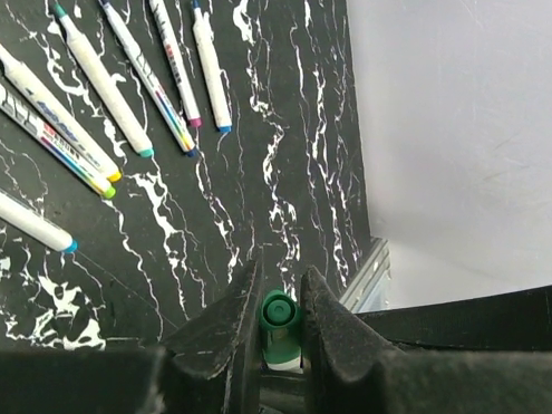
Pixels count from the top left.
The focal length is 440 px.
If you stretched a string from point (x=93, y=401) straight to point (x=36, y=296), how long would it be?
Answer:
0.284 m
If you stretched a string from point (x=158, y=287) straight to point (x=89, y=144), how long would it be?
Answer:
0.134 m
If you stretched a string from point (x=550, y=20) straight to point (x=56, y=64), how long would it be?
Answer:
0.541 m
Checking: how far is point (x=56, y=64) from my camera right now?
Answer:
0.271 m
